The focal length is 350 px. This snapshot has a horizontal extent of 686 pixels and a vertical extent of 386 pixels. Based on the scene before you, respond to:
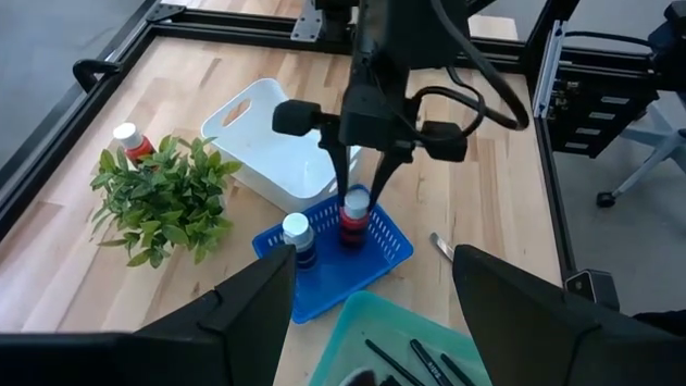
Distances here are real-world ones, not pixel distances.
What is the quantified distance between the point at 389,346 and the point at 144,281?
0.308 m

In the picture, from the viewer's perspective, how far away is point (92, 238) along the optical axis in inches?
18.25

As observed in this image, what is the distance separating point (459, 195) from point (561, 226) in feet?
0.461

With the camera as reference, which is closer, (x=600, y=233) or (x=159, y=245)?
(x=159, y=245)

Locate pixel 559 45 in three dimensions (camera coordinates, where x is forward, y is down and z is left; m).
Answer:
(0.565, -0.239, -0.349)

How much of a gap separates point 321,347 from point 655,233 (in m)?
1.620

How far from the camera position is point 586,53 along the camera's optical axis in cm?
63.8

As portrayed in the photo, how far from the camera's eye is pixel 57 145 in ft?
1.741

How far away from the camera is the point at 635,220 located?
142.0 centimetres

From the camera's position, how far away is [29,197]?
0.493 meters

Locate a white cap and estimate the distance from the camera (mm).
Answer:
(357,200), 376 mm

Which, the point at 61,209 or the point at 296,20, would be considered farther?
the point at 296,20

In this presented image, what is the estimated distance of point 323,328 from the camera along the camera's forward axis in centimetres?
40.3

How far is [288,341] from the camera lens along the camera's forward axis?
0.395 m

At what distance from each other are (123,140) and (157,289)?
18.8 cm

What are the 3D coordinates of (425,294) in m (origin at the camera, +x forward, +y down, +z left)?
(0.426, 0.123, -0.100)

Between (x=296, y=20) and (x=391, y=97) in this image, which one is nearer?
(x=391, y=97)

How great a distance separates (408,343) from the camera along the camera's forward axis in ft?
1.289
